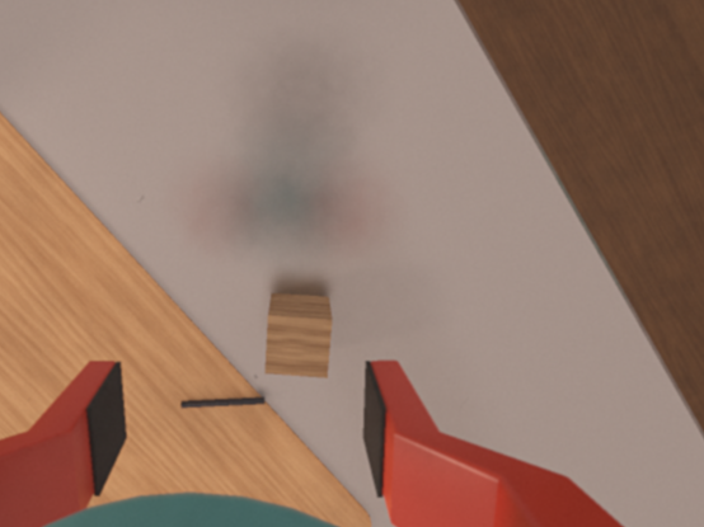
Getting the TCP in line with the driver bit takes 0.017 metres left and 0.060 metres down.
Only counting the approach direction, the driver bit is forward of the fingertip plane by 0.101 metres.
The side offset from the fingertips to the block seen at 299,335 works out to 0.017 metres right.
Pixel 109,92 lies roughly 0.145 metres from the fingertips.
